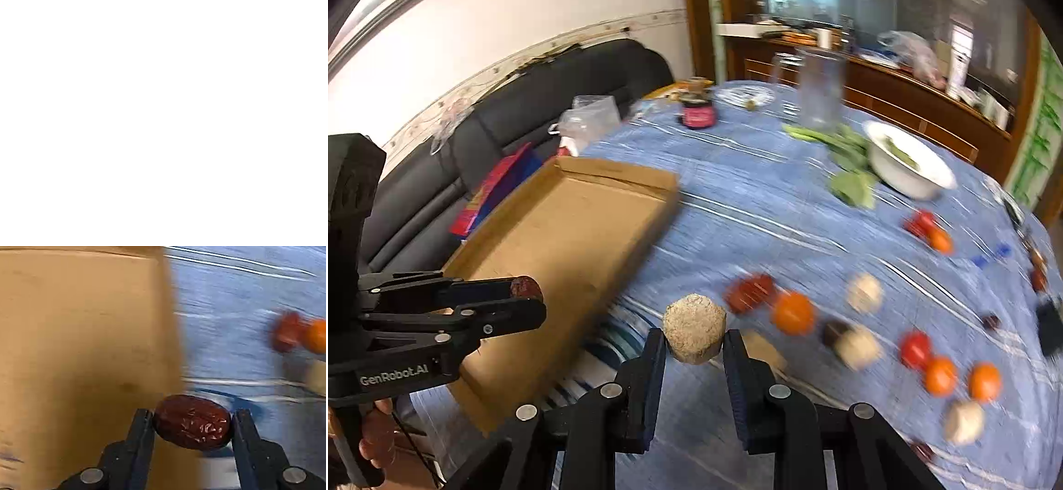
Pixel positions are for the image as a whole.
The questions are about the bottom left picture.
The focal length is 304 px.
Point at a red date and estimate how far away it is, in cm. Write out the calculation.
Position in the image: (193, 423)
Opposite edges: (188, 449), (198, 396)
Apparent span = sqrt((198 - 188)**2 + (449 - 396)**2) = 54 px
Physical span ~ 2.1 cm
Depth = focal length * physical span / apparent span = 304 * 2.1 / 54 = 11.8 cm
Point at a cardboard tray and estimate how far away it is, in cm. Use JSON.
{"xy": [12, 351], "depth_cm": 19.2}
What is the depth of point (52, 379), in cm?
19.0
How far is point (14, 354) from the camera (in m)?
0.191
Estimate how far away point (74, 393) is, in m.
0.191
